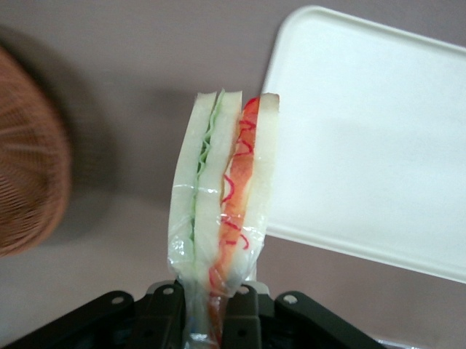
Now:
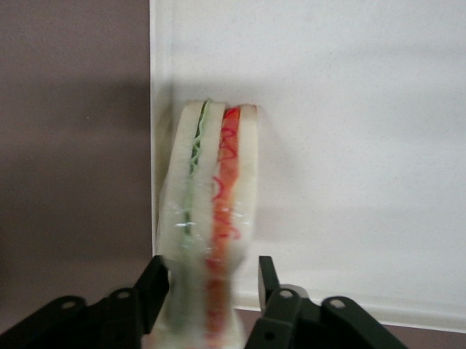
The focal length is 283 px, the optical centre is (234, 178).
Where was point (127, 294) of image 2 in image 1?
on the gripper
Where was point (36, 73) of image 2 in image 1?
[189, 70]
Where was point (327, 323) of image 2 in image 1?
on the gripper
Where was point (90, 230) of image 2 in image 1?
hidden
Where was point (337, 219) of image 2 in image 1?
[350, 187]
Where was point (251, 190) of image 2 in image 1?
moved
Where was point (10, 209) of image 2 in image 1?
[142, 151]
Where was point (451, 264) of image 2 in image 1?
[414, 226]
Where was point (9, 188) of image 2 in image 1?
[146, 138]
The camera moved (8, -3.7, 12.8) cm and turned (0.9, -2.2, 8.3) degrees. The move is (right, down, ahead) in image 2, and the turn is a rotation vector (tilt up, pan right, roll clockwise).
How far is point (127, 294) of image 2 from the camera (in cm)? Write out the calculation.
Same point in image 1: it moves with the camera, so can't triangulate
Depth: about 11.3 cm
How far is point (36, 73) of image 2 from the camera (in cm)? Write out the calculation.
Same point in image 1: (189, 70)
Lens distortion: small
With the camera's turn undone = (189, 70) rotated by (-0.9, 2.2, -8.3) degrees = (186, 82)
Disparity in x = 186 - 36 = 150 px
Pixels from centre = 186 - 234 = -48 px
Depth = (focal length * move right - pixels from centre * move ahead) / disparity = (283 * 8 - (-48) * 12.8) / 150 = (2264 - (-614.4)) / 150 = 2878.4 / 150 = 19.2 cm
